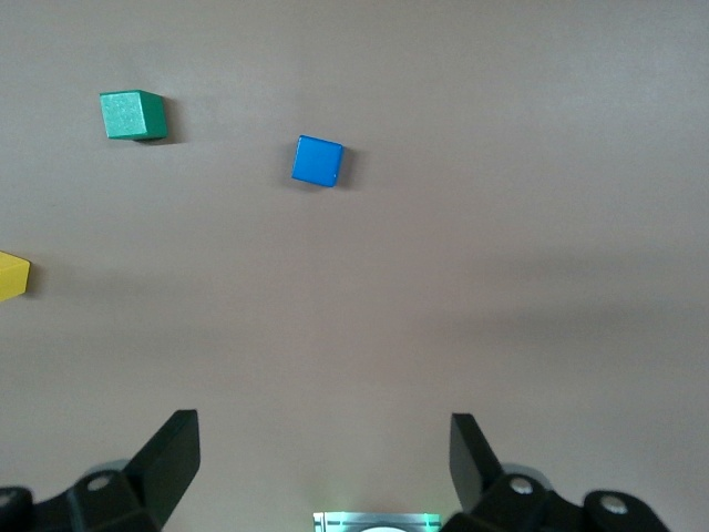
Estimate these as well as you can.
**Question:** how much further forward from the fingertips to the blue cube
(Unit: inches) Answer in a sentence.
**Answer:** It's 13.5 in.

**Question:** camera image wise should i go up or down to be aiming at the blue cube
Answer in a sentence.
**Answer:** It has to go up to point at the blue cube.

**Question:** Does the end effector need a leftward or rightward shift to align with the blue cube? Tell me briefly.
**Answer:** Left!

